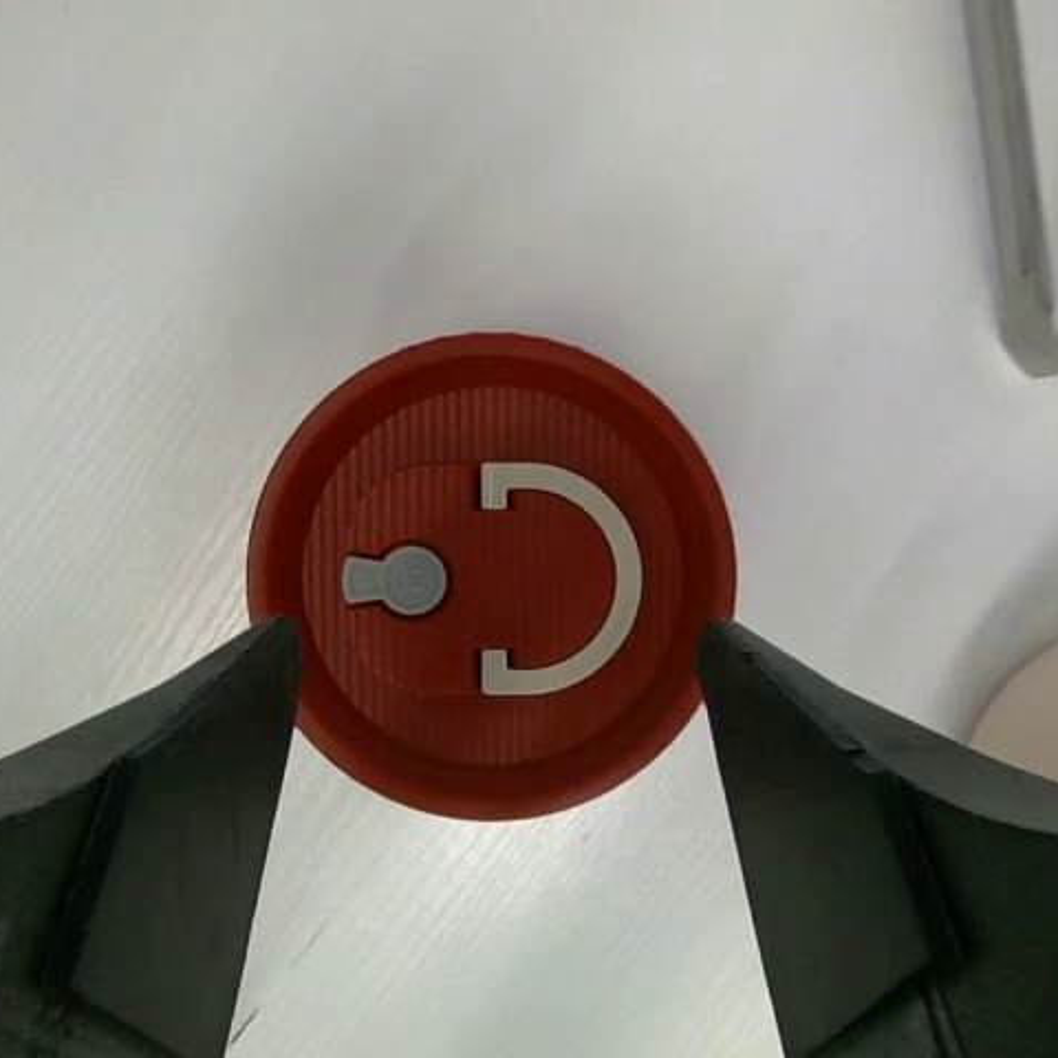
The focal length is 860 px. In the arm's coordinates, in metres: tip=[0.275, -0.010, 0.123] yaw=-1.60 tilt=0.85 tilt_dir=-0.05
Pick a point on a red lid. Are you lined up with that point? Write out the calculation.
Red lid: pixel (492, 574)
Spot straight below the gripper: (499, 610)
Gap right in the picture ≈ -0.002 m
Gap up in the picture ≈ 0.009 m
Picture right, in the arm's axes = (cos(yaw), sin(yaw)) = (cos(-1.60), sin(-1.60)) = (-0.029, -1.000)
Picture up, in the arm's axes = (-sin(yaw), cos(yaw)) = (1.000, -0.029)
Move = gap right · picture right + gap up · picture up = -0.002 · (-0.029, -1.000) + 0.009 · (1.000, -0.029) = (0.009, 0.002) m
Goal = tip + move = (0.275, -0.010) + (0.009, 0.002) = (0.284, -0.008) m
Length of the move = √(0.009² + 0.002²) = 0.009 m
Lined up (within 0.02 m)? 0.009 < 0.02, so yes
